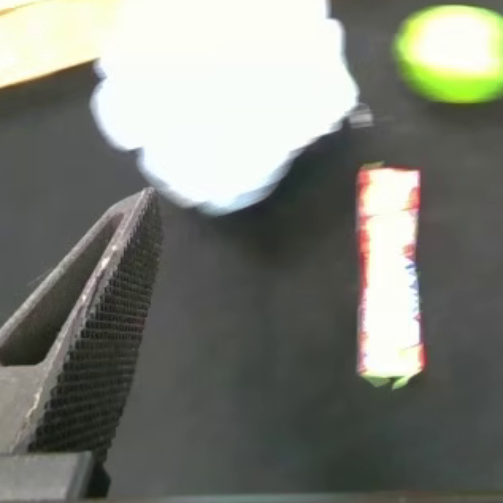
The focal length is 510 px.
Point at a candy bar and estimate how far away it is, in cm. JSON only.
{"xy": [389, 275], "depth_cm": 30.1}
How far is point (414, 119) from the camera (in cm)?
35.9
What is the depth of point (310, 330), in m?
0.300
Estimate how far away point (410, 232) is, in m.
0.311
